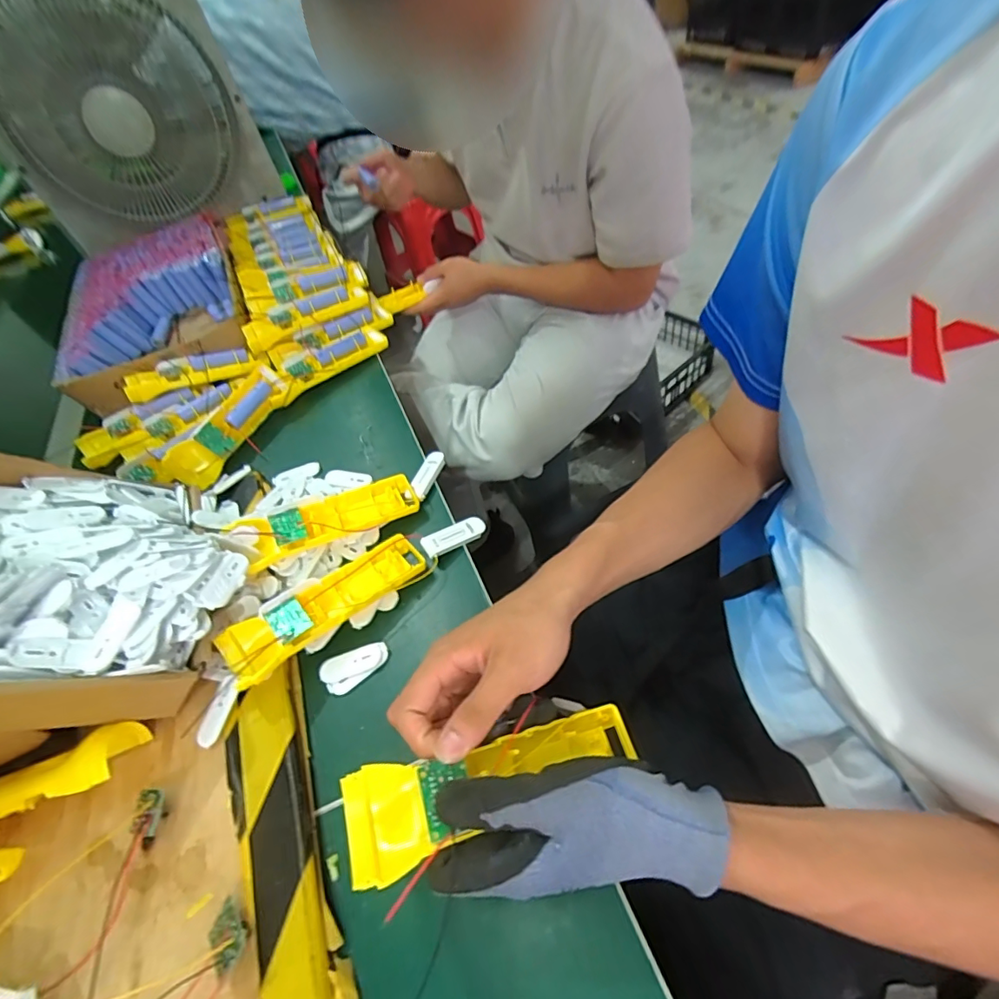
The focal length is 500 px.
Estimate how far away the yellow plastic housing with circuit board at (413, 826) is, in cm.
27.8
